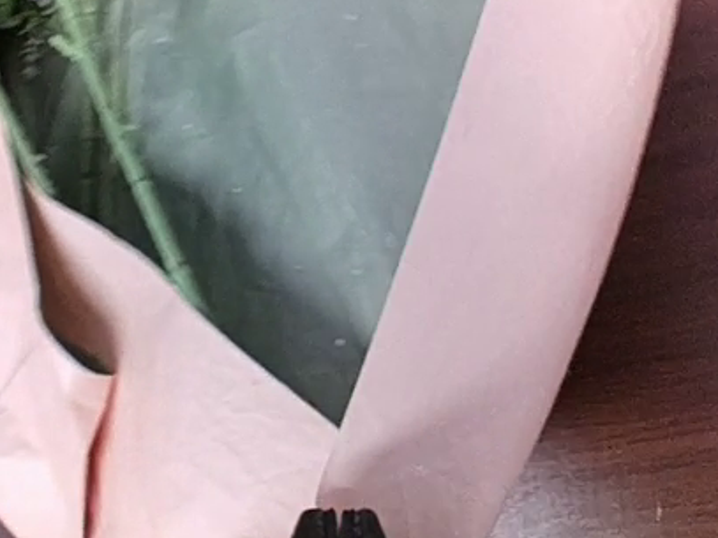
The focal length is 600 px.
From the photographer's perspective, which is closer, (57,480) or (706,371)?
(706,371)

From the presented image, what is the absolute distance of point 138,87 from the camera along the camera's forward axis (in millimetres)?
207

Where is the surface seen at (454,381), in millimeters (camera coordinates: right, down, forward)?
(16, 19, 97)

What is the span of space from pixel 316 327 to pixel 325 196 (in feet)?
0.13

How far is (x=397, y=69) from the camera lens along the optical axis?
179 millimetres

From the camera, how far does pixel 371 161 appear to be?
0.18 metres

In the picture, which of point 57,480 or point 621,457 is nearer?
point 621,457

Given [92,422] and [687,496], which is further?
[92,422]

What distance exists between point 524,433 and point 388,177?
0.330ft

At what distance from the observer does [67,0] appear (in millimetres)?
199

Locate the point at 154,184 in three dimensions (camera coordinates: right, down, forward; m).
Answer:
(-0.074, -0.030, 0.205)

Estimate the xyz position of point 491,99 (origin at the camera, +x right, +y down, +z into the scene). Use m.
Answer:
(0.022, -0.027, 0.094)

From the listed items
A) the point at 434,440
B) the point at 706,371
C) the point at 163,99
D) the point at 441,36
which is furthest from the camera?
the point at 163,99

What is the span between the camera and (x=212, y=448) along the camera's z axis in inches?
6.92

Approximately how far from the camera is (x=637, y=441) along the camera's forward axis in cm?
15.8

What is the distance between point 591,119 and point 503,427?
0.178 feet

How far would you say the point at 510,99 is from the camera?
93mm

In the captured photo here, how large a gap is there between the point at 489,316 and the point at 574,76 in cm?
4.3

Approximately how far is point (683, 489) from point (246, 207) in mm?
165

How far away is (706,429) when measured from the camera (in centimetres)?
15.1

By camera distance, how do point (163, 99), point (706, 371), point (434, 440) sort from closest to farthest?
point (434, 440), point (706, 371), point (163, 99)

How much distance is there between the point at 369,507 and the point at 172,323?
108 millimetres

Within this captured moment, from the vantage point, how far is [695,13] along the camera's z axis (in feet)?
0.49
